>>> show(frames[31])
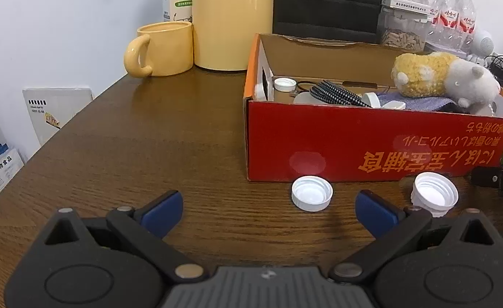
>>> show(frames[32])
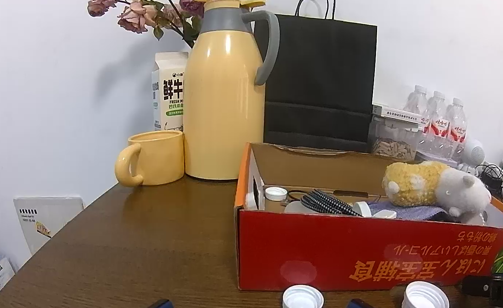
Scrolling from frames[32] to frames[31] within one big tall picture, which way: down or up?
Down.
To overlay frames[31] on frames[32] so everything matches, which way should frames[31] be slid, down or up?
Down.
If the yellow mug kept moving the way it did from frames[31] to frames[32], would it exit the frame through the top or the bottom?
The bottom.
